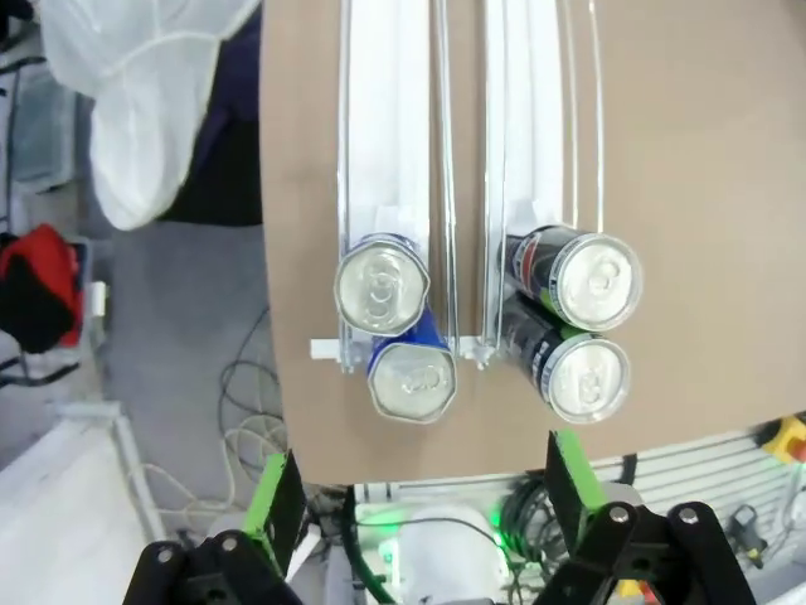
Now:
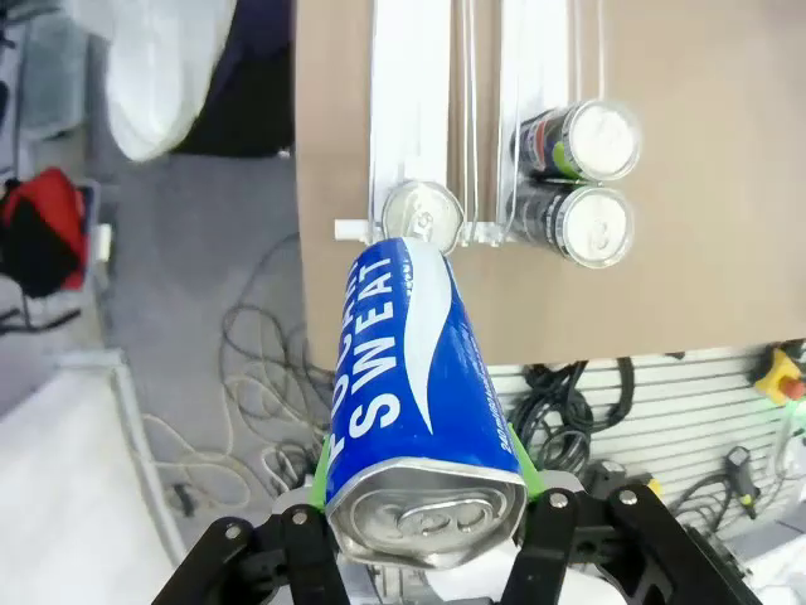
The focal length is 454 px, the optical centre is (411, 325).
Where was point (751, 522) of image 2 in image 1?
[758, 571]
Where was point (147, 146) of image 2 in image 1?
[131, 218]
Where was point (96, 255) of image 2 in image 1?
[91, 311]
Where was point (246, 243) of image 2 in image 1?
[241, 299]
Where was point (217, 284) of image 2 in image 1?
[214, 339]
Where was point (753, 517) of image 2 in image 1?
[760, 566]
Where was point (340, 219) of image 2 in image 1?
[315, 339]
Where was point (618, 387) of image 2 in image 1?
[618, 465]
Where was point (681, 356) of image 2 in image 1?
hidden
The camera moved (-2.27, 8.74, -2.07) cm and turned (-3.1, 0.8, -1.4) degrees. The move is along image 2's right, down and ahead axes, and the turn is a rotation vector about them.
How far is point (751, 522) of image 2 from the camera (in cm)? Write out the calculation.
In image 1: (758, 571)
Lens distortion: too large to triangulate
Estimated depth: about 78.7 cm
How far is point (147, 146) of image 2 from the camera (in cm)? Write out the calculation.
In image 1: (131, 218)
Lens distortion: too large to triangulate
Estimated depth: about 72.4 cm
